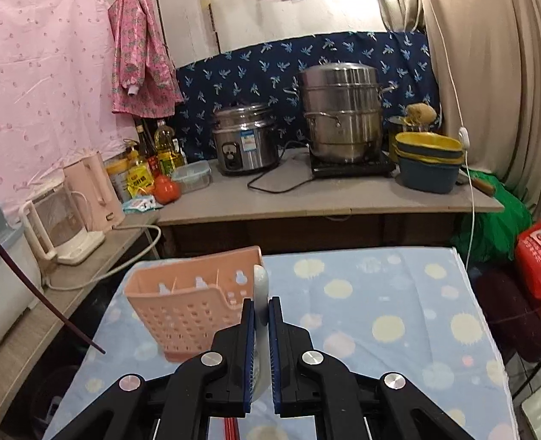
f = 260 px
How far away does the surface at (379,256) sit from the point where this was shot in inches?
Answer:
about 19.9 inches
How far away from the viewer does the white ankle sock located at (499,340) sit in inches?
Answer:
not in this picture
